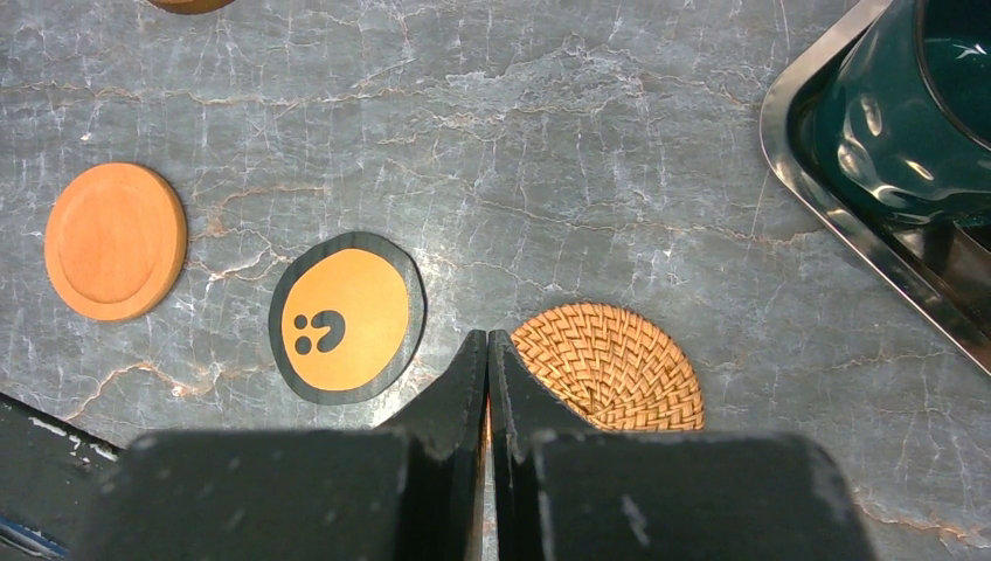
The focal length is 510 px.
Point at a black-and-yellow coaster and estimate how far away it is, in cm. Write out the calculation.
Location: (348, 303)
Opposite edges: (347, 234), (347, 402)
Apparent size = 402 − 234 = 168 px
Actual size ≈ 8.6 cm
Distance = focal length × actual size / apparent size = 510 × 8.6 / 168 = 26.1 cm
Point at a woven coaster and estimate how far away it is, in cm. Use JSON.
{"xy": [600, 355], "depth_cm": 23.0}
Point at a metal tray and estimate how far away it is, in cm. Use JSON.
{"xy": [930, 262], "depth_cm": 21.0}
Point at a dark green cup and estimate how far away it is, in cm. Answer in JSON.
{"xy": [902, 108], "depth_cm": 15.3}
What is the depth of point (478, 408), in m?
0.087
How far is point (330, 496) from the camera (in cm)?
3.1
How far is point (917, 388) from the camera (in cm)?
21.1
